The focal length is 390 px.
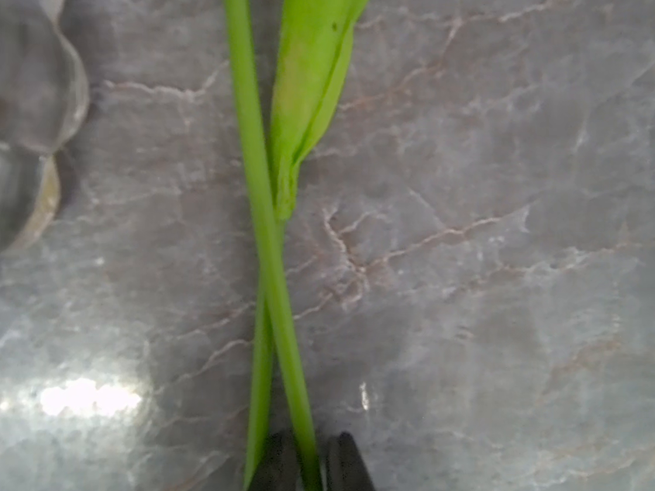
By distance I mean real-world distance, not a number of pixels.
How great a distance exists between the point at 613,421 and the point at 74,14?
160 millimetres

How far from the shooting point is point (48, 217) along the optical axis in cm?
7.7

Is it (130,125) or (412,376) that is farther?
(412,376)

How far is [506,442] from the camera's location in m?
0.109

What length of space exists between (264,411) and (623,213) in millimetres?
100

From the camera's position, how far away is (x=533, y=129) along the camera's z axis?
9.4cm

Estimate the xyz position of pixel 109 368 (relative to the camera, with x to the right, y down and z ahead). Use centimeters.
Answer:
(-4.9, 2.5, 8.5)

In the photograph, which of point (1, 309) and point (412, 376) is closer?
point (1, 309)

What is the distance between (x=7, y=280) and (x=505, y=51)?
0.116m

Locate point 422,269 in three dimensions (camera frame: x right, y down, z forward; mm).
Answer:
(22, 5, 95)

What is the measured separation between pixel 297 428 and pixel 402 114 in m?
0.071

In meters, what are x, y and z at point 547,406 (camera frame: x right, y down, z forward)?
(0.059, 0.040, 0.110)

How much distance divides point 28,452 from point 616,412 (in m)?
0.149

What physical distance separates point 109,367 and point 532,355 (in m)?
0.103

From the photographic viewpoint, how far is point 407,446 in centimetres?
10.4

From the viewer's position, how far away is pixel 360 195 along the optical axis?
89 mm

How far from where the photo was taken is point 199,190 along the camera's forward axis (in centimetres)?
8.2

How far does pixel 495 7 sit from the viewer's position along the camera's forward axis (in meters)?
0.087

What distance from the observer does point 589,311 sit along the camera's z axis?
107 millimetres

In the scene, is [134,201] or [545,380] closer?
[134,201]

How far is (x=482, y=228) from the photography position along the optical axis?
96 millimetres
